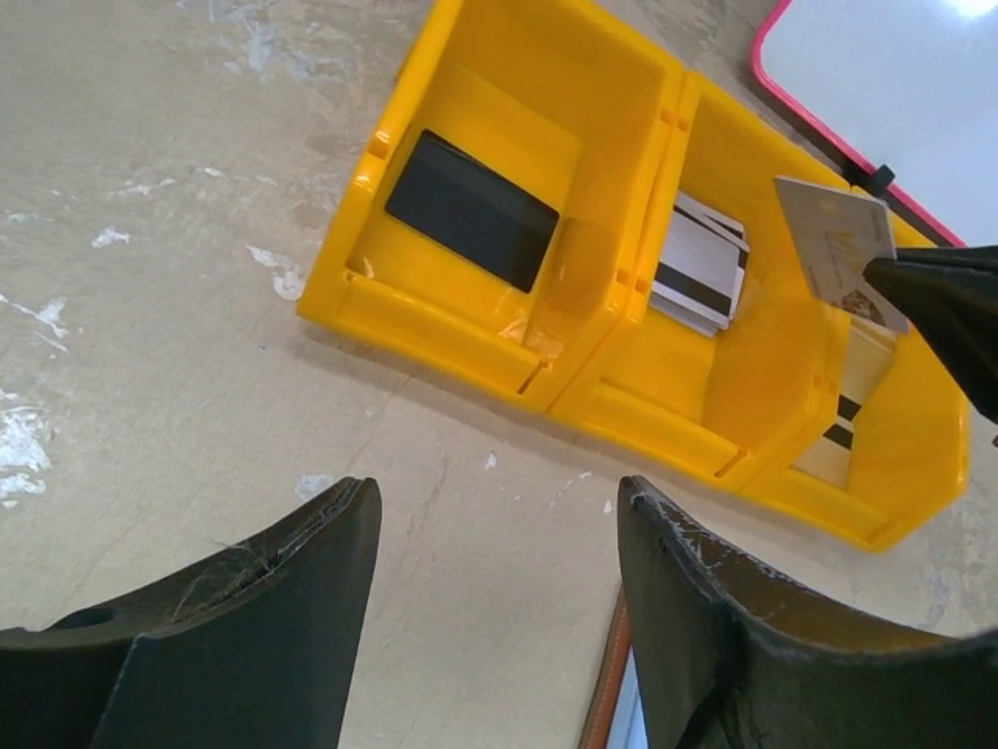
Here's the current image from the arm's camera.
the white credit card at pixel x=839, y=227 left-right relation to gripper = right
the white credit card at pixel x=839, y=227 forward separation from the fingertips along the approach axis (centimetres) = 15.7
